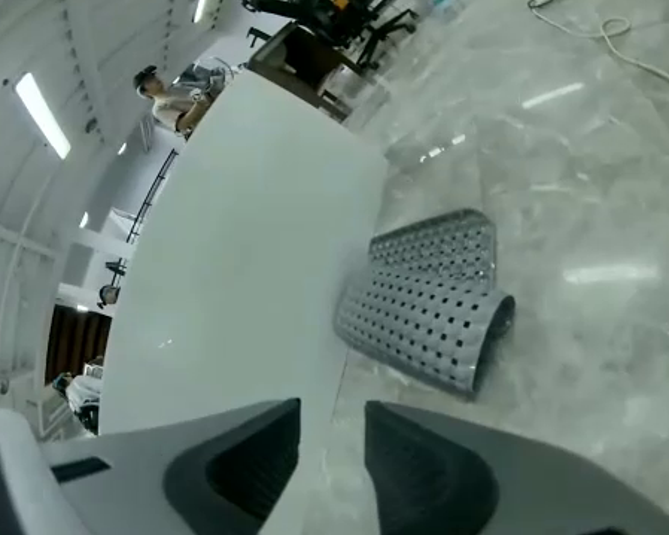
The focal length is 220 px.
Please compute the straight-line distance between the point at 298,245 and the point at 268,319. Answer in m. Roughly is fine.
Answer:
0.20 m
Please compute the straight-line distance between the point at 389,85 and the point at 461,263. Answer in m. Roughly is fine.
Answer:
1.21 m
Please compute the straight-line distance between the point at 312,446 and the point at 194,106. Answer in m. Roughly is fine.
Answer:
2.07 m
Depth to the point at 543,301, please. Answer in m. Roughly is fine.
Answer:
0.27 m
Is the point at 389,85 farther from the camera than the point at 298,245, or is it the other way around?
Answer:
The point at 389,85
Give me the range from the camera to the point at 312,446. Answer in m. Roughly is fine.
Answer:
0.51 m
